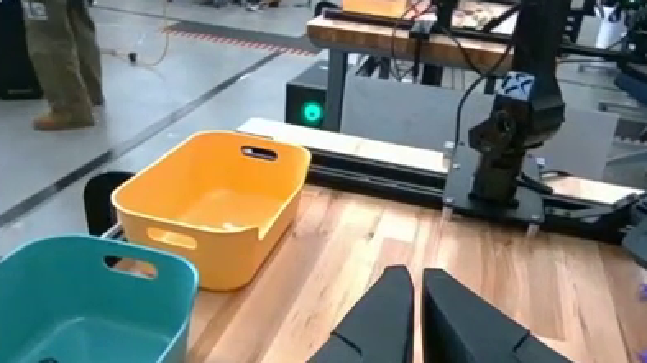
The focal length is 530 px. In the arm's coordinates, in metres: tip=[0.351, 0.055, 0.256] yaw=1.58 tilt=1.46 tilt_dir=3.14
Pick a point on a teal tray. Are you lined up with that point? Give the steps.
Teal tray: pixel (68, 311)
Where the gripper would land if lowered straight down: below the image
Gap right in the image ~ -0.248 m
Gap up in the image ~ 0.267 m
Image right, in the arm's axes = (cos(yaw), sin(yaw)) = (cos(1.58), sin(1.58)) = (-0.009, 1.000)
Image up, in the arm's axes = (-sin(yaw), cos(yaw)) = (-1.000, -0.009)
Move = gap right * image right + gap up * image up = -0.248 * (-0.009, 1.000) + 0.267 * (-1.000, -0.009) = (-0.265, -0.250) m
New position = tip + move = (0.351, 0.055) + (-0.265, -0.250) = (0.086, -0.195) m
Distance to move = sqrt((-0.265)**2 + (-0.250)**2) = 0.364 m
Lined up (within 0.02 m)? 0.364 >= 0.02, so no
